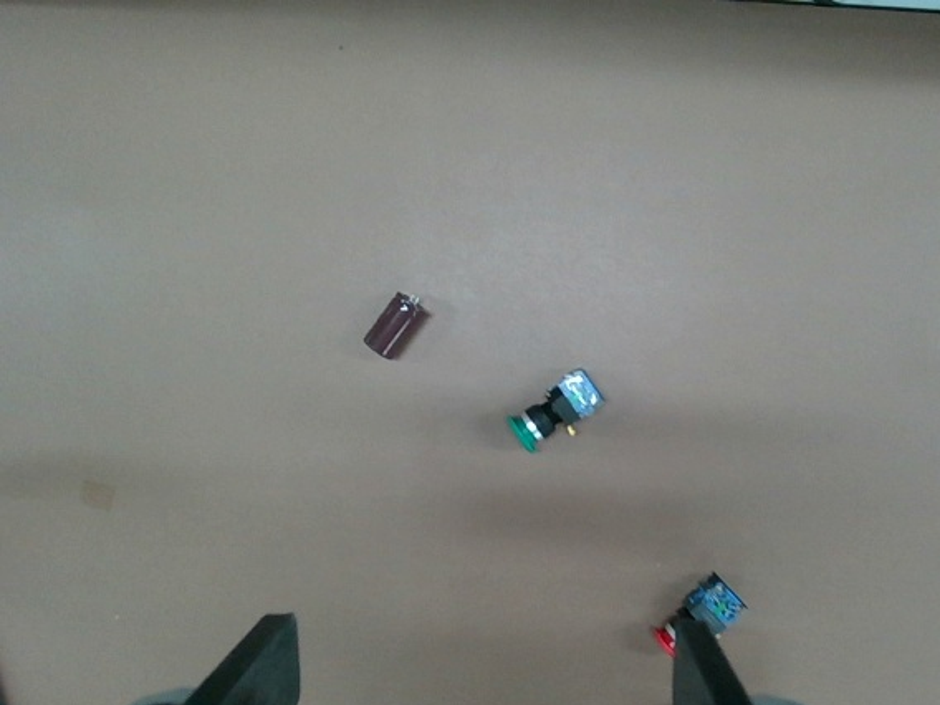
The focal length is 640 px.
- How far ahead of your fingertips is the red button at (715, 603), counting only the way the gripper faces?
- It's 363 millimeters.
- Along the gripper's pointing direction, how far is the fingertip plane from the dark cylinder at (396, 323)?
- It's 378 millimeters.
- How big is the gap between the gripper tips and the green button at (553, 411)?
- It measures 372 millimeters.
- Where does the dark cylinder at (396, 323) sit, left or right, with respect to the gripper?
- Looks like left.
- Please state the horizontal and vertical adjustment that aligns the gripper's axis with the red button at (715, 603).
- Shift 169 millimeters right and 157 millimeters down.
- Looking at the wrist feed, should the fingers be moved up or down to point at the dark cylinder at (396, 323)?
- Up from the camera's view.
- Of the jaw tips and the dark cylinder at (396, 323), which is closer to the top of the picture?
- The dark cylinder at (396, 323) is nearer the top of the picture than the jaw tips.
